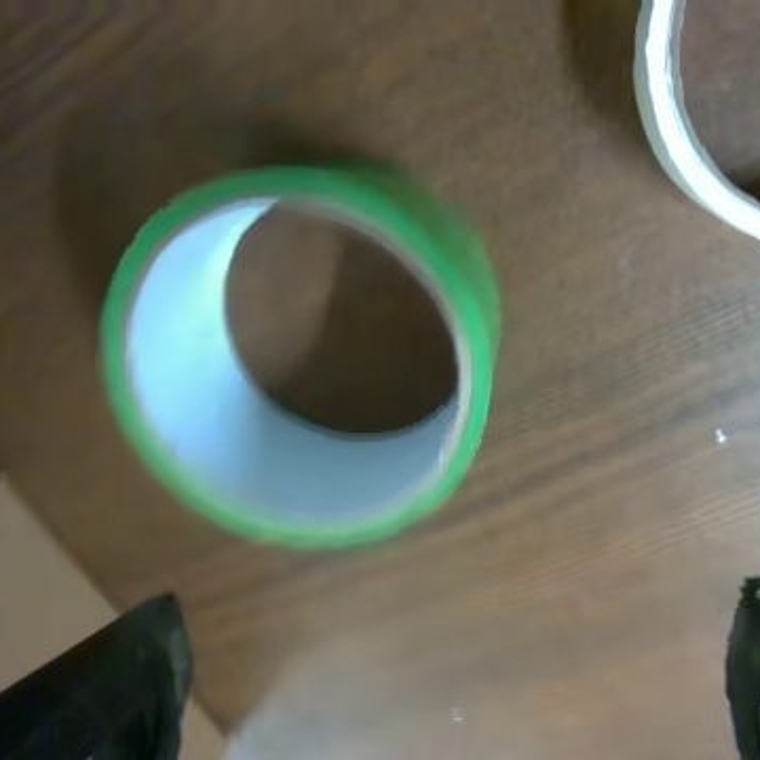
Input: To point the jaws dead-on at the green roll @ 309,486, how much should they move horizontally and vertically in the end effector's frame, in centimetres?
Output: left by 4.2 cm, then down by 3.3 cm
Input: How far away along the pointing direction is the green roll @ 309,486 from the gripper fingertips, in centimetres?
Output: approx. 8.5 cm
